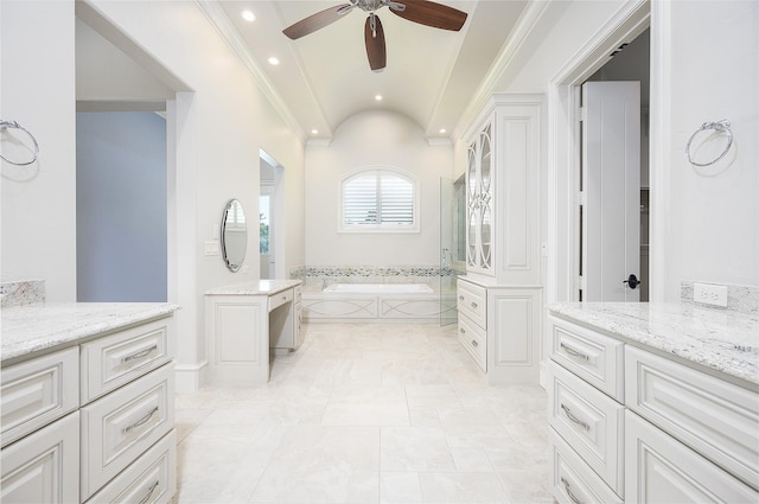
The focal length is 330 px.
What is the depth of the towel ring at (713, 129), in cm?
122.9
